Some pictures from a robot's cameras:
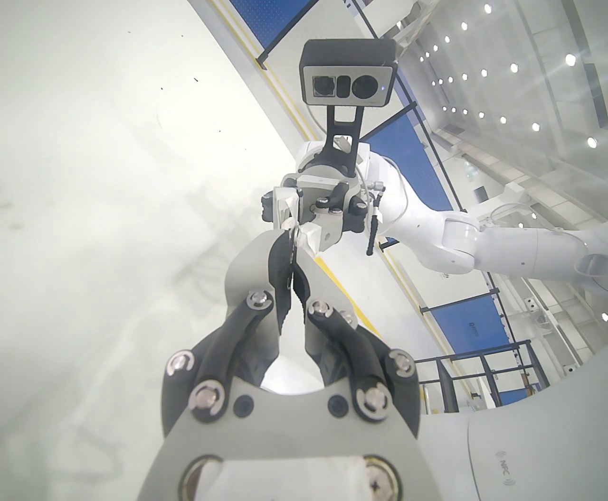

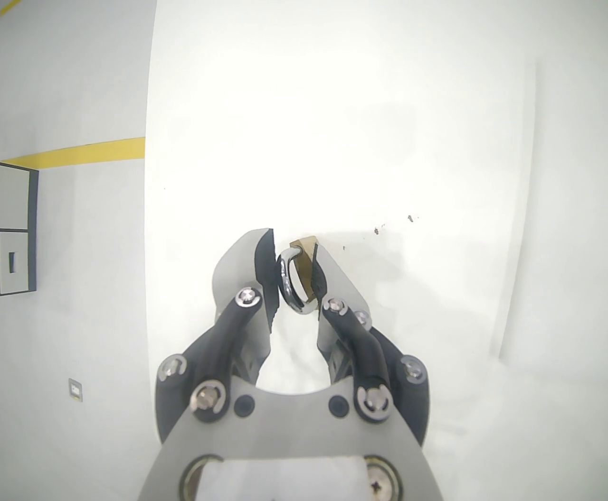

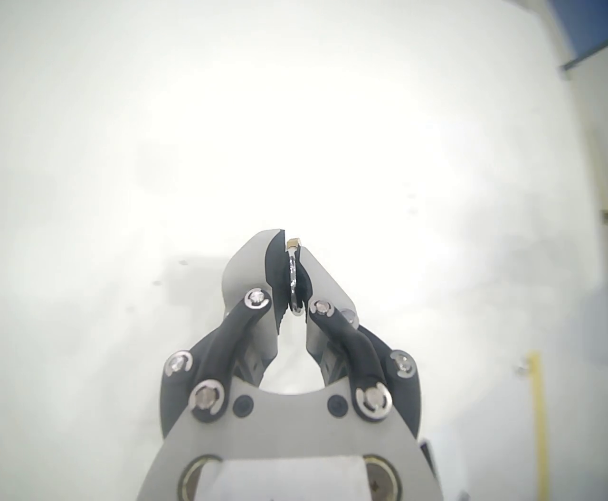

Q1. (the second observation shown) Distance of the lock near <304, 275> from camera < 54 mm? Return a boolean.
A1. False

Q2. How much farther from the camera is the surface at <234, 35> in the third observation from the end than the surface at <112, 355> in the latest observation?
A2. 2254 mm.

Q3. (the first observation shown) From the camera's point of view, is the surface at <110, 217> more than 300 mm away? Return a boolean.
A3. False

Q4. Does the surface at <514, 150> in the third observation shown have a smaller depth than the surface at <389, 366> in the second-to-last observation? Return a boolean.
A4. False

